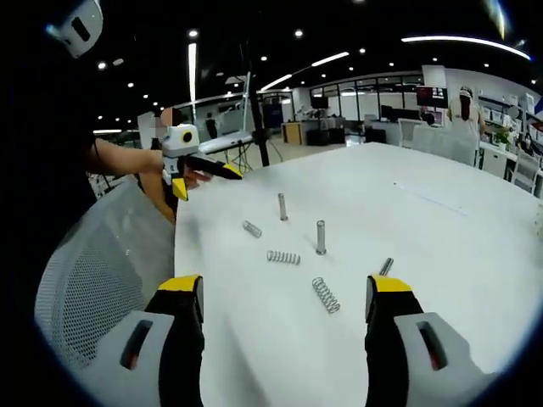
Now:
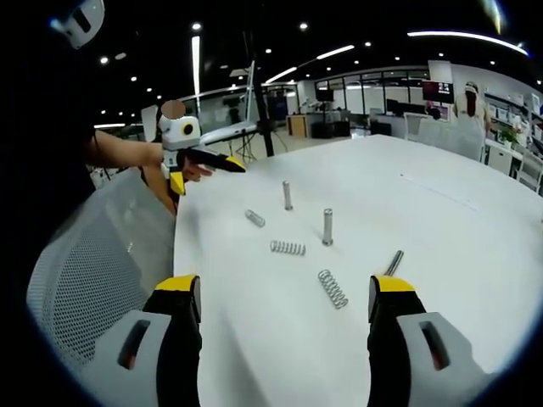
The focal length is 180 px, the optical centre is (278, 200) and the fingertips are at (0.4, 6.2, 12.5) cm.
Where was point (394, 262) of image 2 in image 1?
[384, 269]
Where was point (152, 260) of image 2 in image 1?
[151, 269]
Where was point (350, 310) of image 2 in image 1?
[343, 316]
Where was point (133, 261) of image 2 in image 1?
[133, 269]
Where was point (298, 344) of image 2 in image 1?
[294, 349]
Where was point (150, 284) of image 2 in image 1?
[151, 291]
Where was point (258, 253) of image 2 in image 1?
[255, 262]
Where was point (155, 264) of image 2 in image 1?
[155, 272]
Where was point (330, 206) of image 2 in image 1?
[323, 217]
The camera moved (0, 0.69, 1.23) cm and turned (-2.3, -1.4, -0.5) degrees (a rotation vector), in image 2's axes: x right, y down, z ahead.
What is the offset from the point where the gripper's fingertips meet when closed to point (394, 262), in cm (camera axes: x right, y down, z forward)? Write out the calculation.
Same point in image 1: (384, 269)
Lens distortion: too large to triangulate
Estimated depth: about 19.1 cm
Right of the camera: about 15.2 cm
Down from the camera: about 8.2 cm
From the fingertips = (right, down, depth) - fingertips = (15.2, 8.2, 19.1) - (0.4, 6.2, 12.5) = (14.8, 2.0, 6.6) cm
Is that point where the fingertips would close? no
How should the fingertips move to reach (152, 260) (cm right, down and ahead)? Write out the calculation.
Same point in image 1: (151, 269)
Lens distortion: too large to triangulate
Estimated depth: about 23.3 cm
Right of the camera: about -21.1 cm
Down from the camera: about 10.1 cm
From the fingertips = (right, down, depth) - fingertips = (-21.1, 10.1, 23.3) - (0.4, 6.2, 12.5) = (-21.5, 3.9, 10.8) cm
Is that point where the fingertips would close? no
